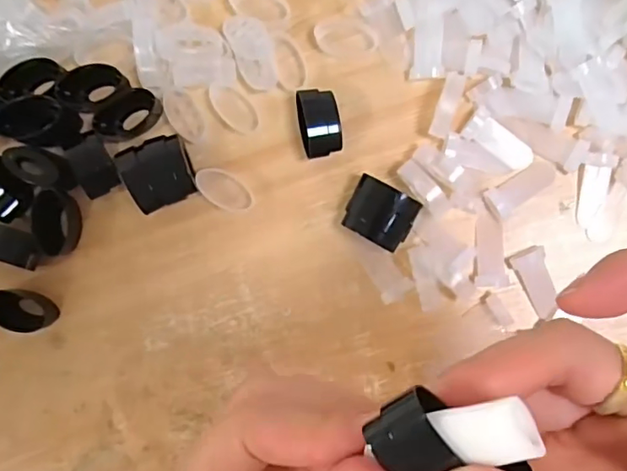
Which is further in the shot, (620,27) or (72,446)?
(72,446)

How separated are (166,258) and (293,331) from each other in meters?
0.079

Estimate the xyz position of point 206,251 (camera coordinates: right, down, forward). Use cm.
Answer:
(-5.8, 0.9, 29.6)

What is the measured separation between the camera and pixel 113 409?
29.7 cm

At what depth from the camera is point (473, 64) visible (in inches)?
11.05

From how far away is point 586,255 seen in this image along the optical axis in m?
0.281

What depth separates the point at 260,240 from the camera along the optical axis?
0.295 metres

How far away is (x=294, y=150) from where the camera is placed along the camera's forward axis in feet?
0.961

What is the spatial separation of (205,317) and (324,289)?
6.7cm

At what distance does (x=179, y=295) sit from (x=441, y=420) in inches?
7.68

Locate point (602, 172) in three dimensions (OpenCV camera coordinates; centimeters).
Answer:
(15.0, -3.2, 27.9)

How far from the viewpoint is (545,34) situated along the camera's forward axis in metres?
0.275

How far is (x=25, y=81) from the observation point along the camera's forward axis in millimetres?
294

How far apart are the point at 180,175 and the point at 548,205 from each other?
0.636 ft

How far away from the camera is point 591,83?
0.270 metres

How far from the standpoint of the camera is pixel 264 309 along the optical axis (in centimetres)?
29.4

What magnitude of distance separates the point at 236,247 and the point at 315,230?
0.044m

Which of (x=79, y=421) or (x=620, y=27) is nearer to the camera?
(x=620, y=27)

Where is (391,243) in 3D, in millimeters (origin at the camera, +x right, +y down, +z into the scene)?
(40, 4, 278)

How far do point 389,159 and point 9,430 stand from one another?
9.92 inches
